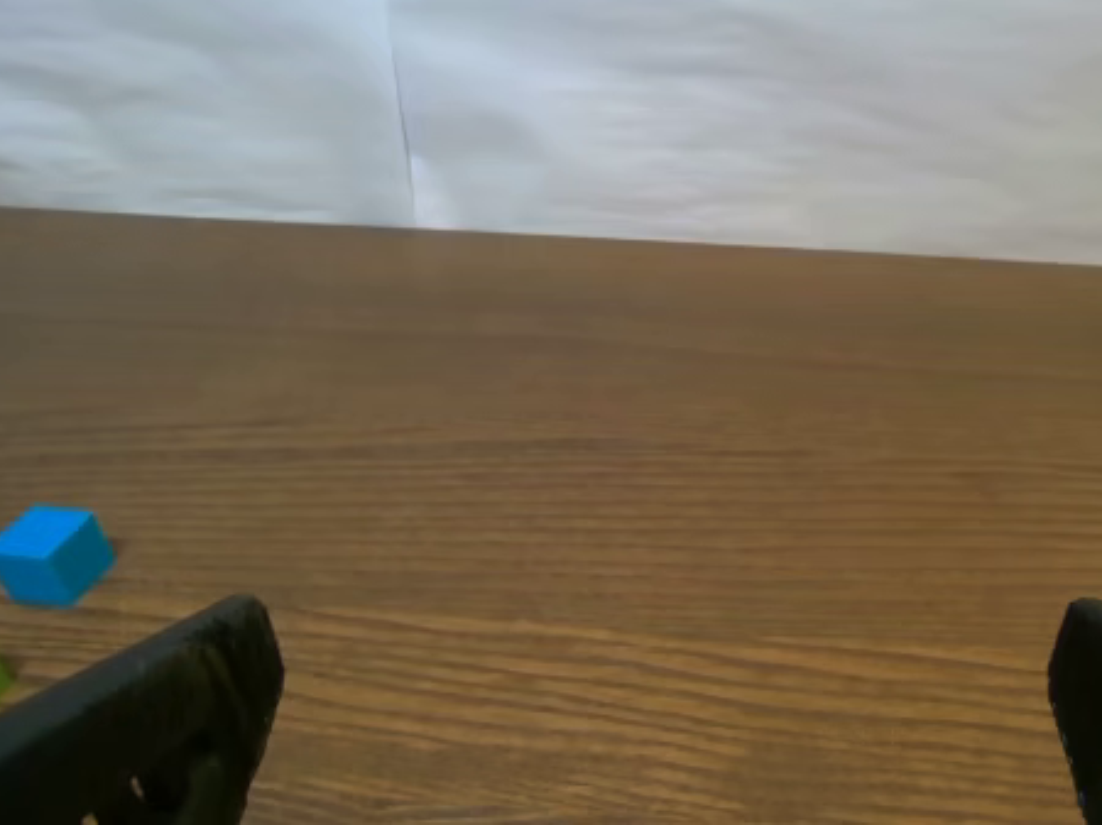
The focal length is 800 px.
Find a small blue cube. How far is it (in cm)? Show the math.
Pixel: (47, 554)
Opposite edges: (20, 517), (84, 594)
Size in the image = sqrt((84 - 20)^2 + (594 - 517)^2) = 100 px
Physical size: about 3.9 cm
Depth = focal length * physical size / size in the image = 800 * 3.9 / 100 = 31.2 cm
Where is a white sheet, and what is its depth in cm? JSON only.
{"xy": [153, 77], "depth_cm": 59.3}
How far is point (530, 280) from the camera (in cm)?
57.2
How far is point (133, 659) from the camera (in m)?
0.081
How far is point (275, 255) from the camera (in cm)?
59.2
